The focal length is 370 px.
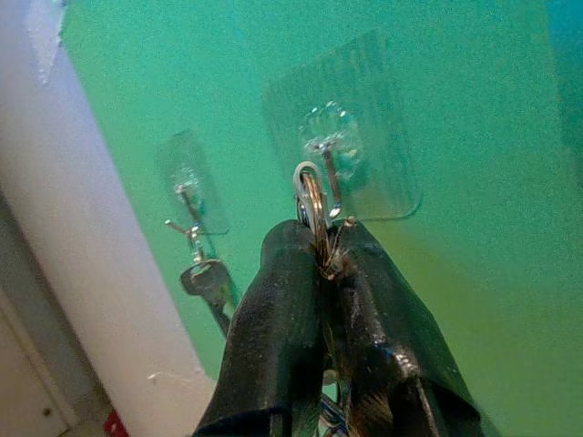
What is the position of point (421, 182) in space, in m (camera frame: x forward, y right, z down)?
(0.101, 0.036, -0.009)

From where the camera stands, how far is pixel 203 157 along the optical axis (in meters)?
0.17

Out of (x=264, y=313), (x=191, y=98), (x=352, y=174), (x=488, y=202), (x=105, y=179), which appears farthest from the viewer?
(x=105, y=179)

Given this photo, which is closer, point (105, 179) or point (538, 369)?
point (538, 369)

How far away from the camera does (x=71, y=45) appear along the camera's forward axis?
0.760ft

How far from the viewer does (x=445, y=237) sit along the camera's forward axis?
102 mm

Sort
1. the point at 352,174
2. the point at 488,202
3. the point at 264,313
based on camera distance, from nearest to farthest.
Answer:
the point at 264,313 → the point at 488,202 → the point at 352,174

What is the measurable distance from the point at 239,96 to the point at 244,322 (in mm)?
97

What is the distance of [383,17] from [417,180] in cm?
4.3

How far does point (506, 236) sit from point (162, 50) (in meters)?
0.15

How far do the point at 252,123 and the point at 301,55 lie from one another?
3.4 centimetres

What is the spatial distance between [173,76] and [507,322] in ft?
0.51

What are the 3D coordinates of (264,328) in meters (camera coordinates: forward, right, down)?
(0.062, -0.005, 0.019)

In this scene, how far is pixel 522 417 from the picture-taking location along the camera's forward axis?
0.11 metres

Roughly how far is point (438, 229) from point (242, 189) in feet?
0.28

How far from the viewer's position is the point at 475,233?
0.10 metres

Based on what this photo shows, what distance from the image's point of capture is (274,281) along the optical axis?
7.0cm

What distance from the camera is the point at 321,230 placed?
9.9cm

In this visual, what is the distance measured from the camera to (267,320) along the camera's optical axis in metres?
0.06

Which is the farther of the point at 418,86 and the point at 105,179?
the point at 105,179

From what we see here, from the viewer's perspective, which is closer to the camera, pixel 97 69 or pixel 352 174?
pixel 352 174

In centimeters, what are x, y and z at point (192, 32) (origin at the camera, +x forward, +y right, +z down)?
(14.2, -3.8, -7.1)

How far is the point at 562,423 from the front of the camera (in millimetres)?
101
